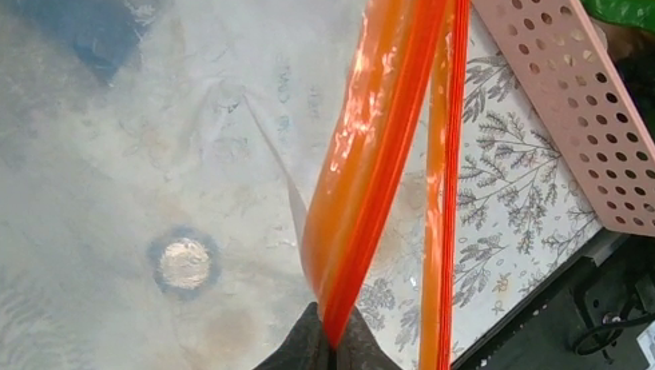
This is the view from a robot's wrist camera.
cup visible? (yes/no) no
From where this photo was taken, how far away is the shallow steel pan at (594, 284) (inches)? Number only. not in frame
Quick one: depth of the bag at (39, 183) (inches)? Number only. 11.4
